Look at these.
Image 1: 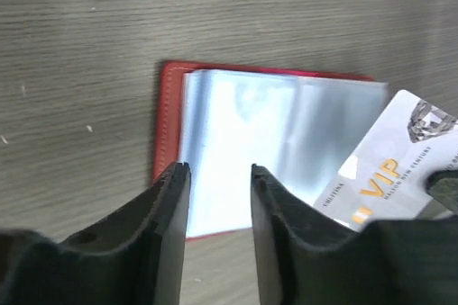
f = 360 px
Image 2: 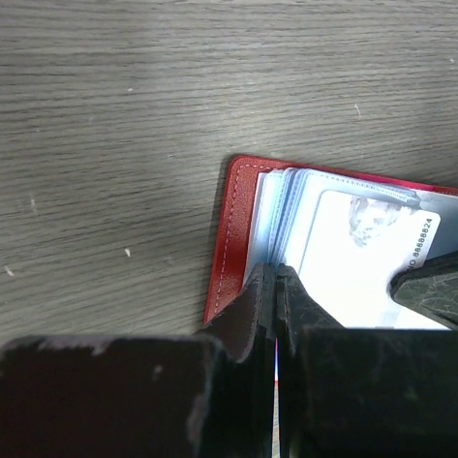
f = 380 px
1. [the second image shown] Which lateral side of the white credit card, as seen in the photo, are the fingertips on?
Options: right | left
left
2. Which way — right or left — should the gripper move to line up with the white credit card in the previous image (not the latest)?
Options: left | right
right
